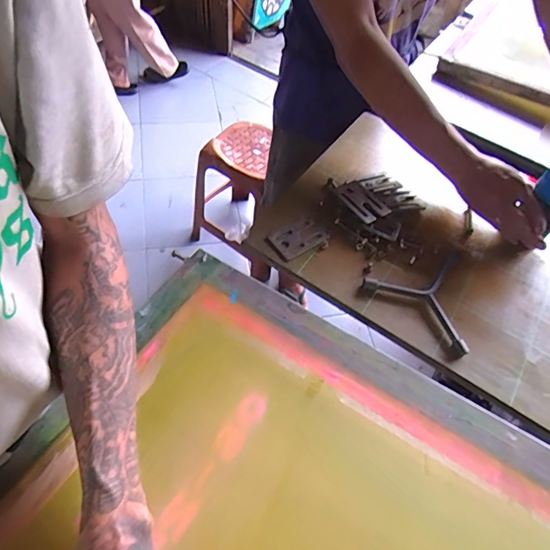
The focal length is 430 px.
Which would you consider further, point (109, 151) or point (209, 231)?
point (209, 231)

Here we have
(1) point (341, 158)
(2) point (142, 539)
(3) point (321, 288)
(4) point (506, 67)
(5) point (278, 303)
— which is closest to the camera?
(2) point (142, 539)

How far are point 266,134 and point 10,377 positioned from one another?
1.250 metres

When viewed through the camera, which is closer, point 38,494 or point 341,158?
point 38,494

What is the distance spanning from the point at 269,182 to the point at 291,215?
47.7 cm

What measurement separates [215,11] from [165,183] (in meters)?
0.812

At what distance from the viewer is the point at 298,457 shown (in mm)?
411

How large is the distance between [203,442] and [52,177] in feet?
0.884

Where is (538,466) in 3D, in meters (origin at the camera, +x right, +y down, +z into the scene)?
(0.256, 0.186, 0.415)

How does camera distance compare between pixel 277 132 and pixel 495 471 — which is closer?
pixel 495 471

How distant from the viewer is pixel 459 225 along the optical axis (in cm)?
66.0

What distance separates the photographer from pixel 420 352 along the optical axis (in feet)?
1.765

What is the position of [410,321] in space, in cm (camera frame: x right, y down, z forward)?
(17.6, 6.1, 55.2)

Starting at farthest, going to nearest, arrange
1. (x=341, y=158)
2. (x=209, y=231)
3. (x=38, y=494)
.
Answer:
(x=209, y=231)
(x=341, y=158)
(x=38, y=494)

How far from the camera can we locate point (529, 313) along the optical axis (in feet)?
1.918

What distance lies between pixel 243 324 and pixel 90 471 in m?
0.212

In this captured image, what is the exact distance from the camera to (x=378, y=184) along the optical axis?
69.0 cm

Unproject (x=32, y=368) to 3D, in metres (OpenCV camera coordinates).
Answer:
(-0.189, 0.073, 0.332)

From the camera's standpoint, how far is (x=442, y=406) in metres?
0.443

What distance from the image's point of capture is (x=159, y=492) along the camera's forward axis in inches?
15.43

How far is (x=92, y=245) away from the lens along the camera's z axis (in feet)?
1.202

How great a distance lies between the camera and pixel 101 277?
371 mm

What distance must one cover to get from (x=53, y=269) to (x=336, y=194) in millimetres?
434
